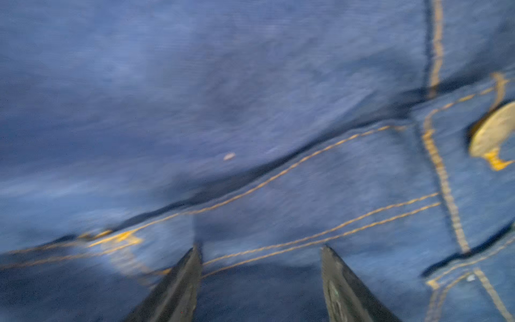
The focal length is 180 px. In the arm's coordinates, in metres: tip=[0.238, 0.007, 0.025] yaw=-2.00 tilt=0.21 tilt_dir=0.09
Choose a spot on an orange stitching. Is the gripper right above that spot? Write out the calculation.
Orange stitching: pixel (426, 207)
Going straight down, the gripper lands at: (258, 242)
Gap right in the image ≈ 0.086 m
Gap up in the image ≈ 0.026 m
Image right, in the arm's axes = (cos(yaw), sin(yaw)) = (cos(-2.00), sin(-2.00)) = (-0.416, -0.909)
Image up, in the arm's axes = (-sin(yaw), cos(yaw)) = (0.909, -0.416)
Move = gap right · image right + gap up · image up = 0.086 · (-0.416, -0.909) + 0.026 · (0.909, -0.416) = (-0.012, -0.089) m
Target = tip + move = (0.238, 0.007) + (-0.012, -0.089) = (0.226, -0.082) m
Length of the move = √((-0.012)² + (-0.089)²) = 0.090 m
Lined up (within 0.02 m)? 0.090 ≥ 0.02, so no
